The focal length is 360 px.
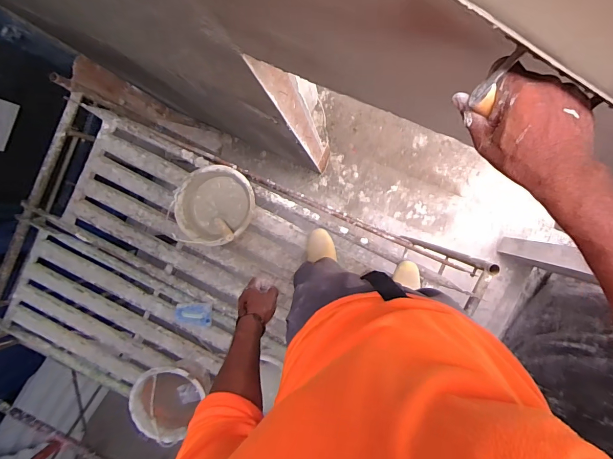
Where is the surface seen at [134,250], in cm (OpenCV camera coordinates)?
(-73.5, 8.8, 151.8)

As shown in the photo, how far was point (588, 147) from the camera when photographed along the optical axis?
31.6cm

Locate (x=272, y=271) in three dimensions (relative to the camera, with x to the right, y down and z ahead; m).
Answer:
(-0.136, 0.171, 1.442)

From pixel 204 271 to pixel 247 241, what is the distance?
233mm

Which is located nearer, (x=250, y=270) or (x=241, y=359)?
(x=241, y=359)

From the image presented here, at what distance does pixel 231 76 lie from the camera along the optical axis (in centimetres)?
119.3

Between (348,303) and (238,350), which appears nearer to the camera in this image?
(348,303)

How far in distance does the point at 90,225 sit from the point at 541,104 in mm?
1645

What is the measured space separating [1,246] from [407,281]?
211.3cm

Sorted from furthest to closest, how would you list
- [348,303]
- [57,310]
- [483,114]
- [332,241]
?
1. [57,310]
2. [332,241]
3. [348,303]
4. [483,114]

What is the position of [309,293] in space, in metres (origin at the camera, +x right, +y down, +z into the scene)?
(0.005, 0.120, 0.669)

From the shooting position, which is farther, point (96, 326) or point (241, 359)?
point (96, 326)

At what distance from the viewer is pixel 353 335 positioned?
1.366 ft

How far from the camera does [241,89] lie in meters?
1.252

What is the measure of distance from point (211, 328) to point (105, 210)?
669 millimetres

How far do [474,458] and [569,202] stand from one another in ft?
0.738

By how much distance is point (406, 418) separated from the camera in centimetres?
24.9

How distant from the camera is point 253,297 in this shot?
705 millimetres

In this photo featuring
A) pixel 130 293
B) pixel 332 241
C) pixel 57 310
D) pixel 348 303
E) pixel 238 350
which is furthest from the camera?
pixel 57 310

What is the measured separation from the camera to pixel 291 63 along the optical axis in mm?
744

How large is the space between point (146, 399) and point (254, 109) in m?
1.218

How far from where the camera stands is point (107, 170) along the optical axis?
1.474 m

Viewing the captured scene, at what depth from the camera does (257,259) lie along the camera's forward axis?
1.453m
